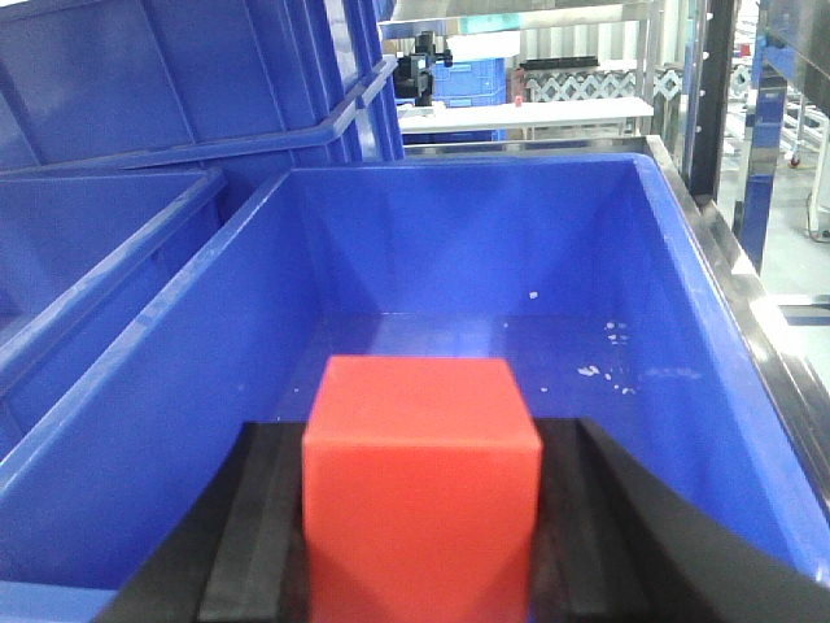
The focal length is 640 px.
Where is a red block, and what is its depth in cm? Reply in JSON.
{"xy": [422, 487], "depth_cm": 8.2}
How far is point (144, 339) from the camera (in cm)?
38.7
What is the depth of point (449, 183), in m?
0.60
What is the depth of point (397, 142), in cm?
96.1
